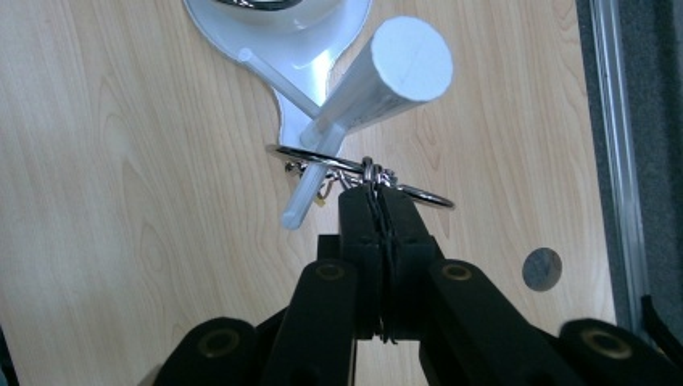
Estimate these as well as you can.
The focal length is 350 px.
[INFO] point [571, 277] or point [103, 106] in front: Point [103, 106]
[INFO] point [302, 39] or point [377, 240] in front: Point [377, 240]
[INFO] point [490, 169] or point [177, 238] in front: Point [177, 238]
